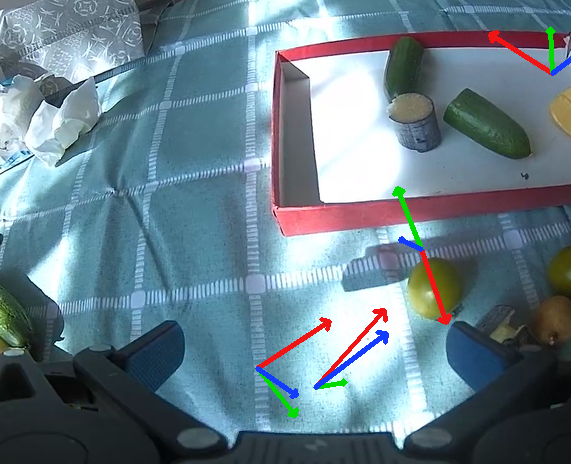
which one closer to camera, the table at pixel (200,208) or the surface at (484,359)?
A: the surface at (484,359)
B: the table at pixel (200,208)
A
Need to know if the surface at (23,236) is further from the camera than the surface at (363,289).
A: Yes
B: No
A
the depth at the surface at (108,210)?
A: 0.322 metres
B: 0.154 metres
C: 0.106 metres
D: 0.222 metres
A
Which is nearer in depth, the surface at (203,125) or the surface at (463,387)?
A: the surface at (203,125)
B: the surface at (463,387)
B
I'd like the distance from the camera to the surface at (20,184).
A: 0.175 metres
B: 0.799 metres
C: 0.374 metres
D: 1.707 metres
C
